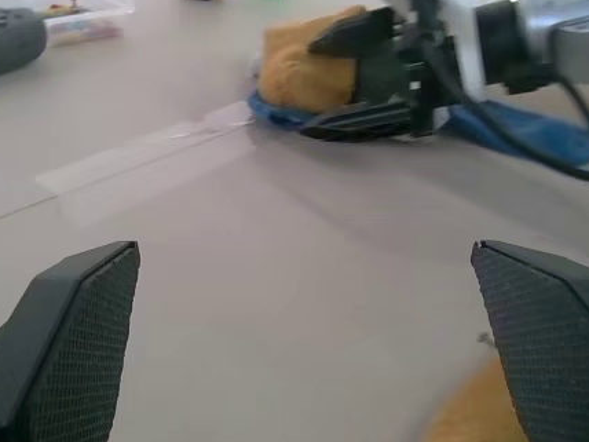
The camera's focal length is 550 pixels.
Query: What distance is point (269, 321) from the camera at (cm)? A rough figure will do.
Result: 23cm
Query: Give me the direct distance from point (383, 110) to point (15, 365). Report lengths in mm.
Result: 323mm
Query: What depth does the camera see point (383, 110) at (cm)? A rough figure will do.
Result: 36cm
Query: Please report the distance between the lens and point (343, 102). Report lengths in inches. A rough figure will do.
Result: 15in
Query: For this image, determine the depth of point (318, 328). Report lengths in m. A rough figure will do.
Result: 0.23m
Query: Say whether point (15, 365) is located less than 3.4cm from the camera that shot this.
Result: No
